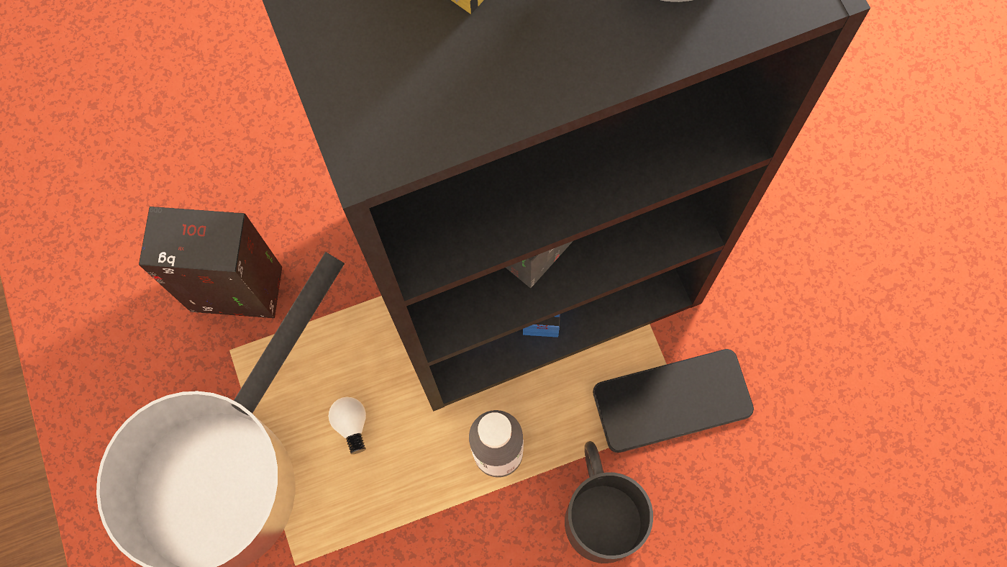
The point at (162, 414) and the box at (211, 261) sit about 17.9 cm from each other.
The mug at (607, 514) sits 111.0 cm from the camera.
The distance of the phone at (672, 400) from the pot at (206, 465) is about 48.1 cm.
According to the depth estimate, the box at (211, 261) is 102.1 cm from the camera.
